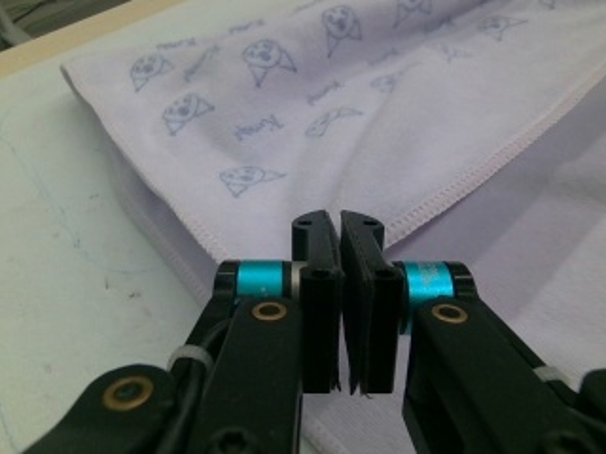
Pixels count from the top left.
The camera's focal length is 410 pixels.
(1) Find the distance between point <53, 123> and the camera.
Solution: about 9.6 inches
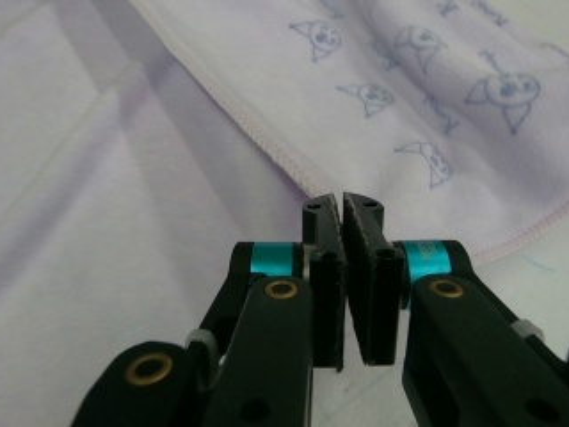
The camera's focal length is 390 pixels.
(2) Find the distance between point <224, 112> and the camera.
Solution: about 8.3 inches
